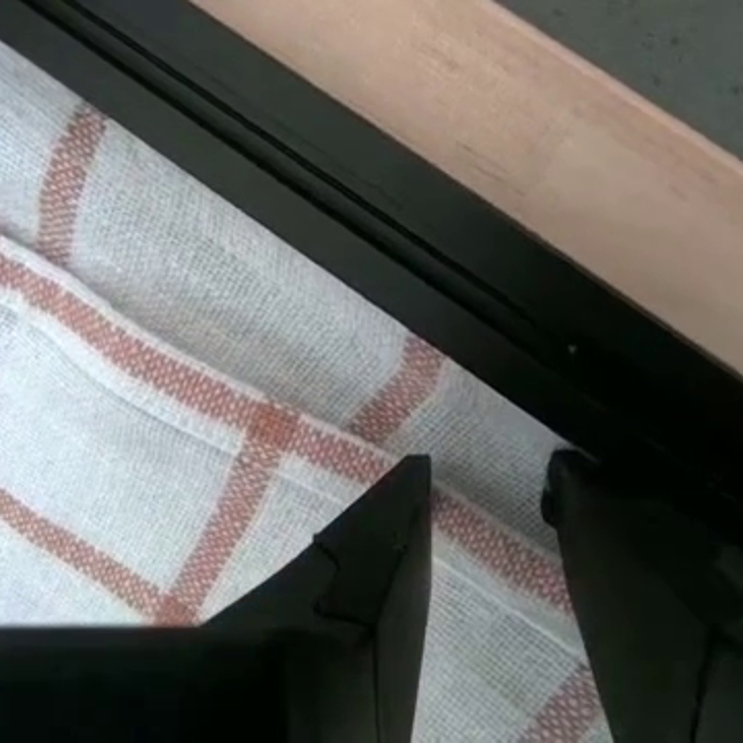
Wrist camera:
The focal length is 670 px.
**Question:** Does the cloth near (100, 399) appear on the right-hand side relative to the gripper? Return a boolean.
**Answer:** false

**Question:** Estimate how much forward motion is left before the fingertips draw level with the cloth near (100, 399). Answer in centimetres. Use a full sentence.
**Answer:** For the fingertips to be even with the cloth near (100, 399), the arm must advance 1.5 centimetres.

